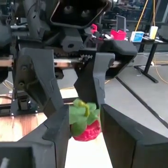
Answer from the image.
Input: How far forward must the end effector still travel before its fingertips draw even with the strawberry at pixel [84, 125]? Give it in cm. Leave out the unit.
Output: 1.8
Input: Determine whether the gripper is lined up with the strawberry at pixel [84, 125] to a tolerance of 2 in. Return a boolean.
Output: True
